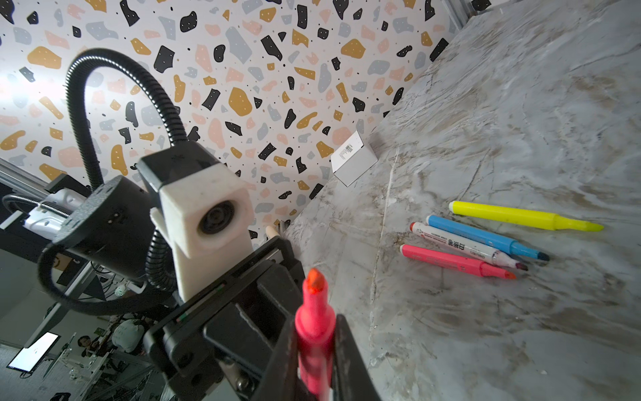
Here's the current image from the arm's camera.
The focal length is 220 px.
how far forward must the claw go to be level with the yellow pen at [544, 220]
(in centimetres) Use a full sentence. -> Projected onto the approach axis, the distance from the fingertips to the yellow pen at [544, 220] comes to 11 centimetres.
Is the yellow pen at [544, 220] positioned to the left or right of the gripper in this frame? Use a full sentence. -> The side of the gripper that the yellow pen at [544, 220] is on is the right.
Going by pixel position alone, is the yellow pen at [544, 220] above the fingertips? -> Yes.
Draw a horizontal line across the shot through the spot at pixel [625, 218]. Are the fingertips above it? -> No.
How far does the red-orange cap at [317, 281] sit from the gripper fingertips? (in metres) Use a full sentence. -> The distance separating the red-orange cap at [317, 281] from the fingertips is 0.04 metres.
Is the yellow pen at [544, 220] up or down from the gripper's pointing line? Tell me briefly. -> The gripper should go down.
